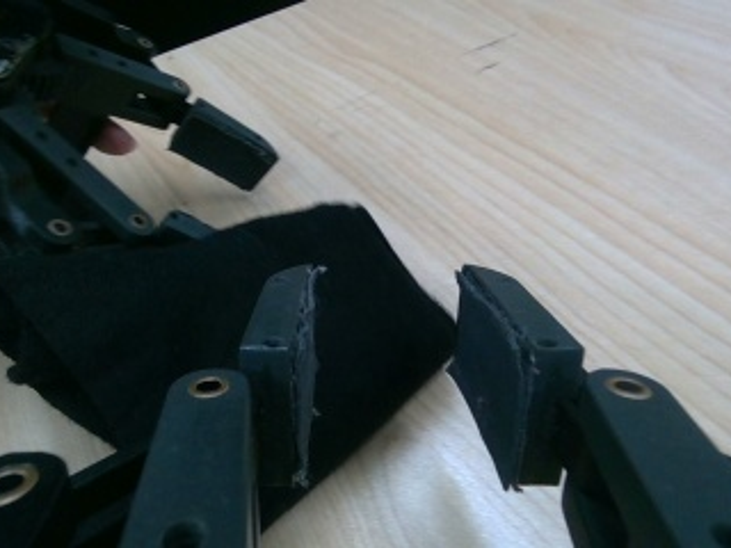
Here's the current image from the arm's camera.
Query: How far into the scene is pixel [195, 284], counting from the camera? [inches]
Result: That's 4.0 inches.
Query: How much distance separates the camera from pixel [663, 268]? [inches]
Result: I'd estimate 7.0 inches.
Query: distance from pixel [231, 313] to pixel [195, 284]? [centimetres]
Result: Around 1.0 centimetres.
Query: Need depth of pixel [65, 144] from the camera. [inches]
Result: Estimated at 5.2 inches.
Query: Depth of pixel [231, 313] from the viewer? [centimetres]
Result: Close to 10.4 centimetres.
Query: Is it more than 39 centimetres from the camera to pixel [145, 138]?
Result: no
